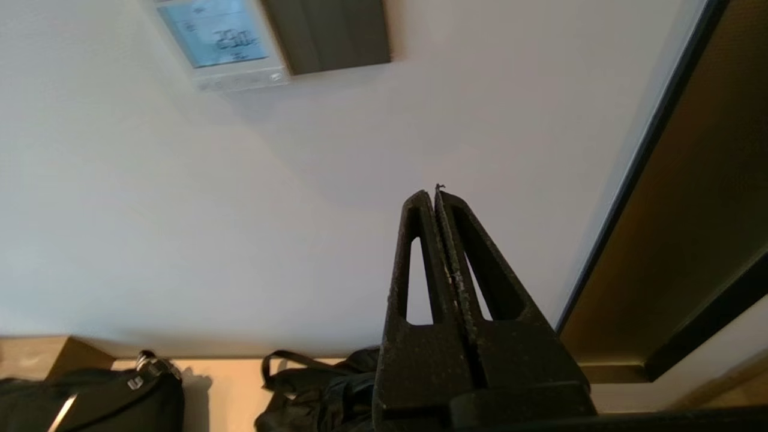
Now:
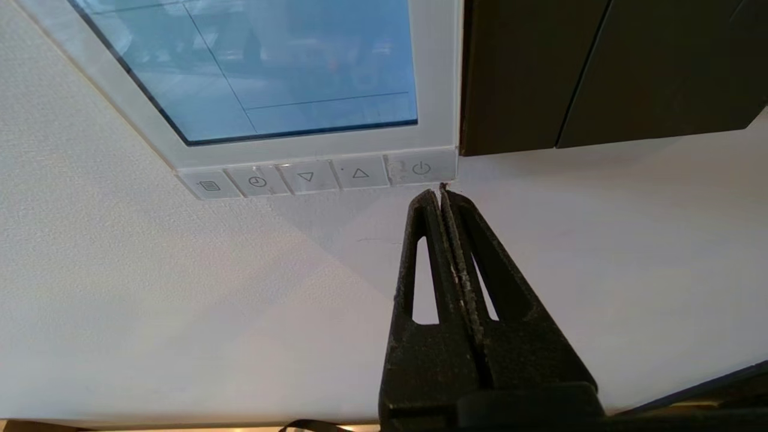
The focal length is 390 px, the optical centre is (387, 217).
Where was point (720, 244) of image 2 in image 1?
[472, 134]
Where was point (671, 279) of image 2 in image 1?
[466, 163]
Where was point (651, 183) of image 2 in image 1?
[411, 91]
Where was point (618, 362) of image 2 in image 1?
hidden
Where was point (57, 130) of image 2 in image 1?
[167, 60]
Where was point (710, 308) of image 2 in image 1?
[506, 191]
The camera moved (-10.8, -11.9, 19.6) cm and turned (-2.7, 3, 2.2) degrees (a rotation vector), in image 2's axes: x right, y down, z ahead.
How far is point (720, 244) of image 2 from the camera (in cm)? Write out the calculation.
Match in image 1: (472, 134)
Lens distortion: small
With the camera's turn undone = (472, 134) rotated by (2.7, -3, -2.2) degrees = (448, 113)
Disparity in x = 448 - 720 = -272 px
Pixels from centre = 448 - 387 = 61 px
Depth = (focal length * move right - pixels from centre * move ahead) / disparity = (390 * (-10.8) - 61 * 19.6) / (-272) = (-4212 - 1195.6) / (-272) = -5407.6 / (-272) = 19.9 cm
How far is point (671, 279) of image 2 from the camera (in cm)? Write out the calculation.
Match in image 1: (466, 163)
Lens distortion: small
With the camera's turn undone = (466, 163) rotated by (2.7, -3, -2.2) degrees = (443, 142)
Disparity in x = 443 - 671 = -228 px
Pixels from centre = 443 - 387 = 56 px
Depth = (focal length * move right - pixels from centre * move ahead) / disparity = (390 * (-10.8) - 56 * 19.6) / (-228) = (-4212 - 1097.6) / (-228) = -5309.6 / (-228) = 23.3 cm
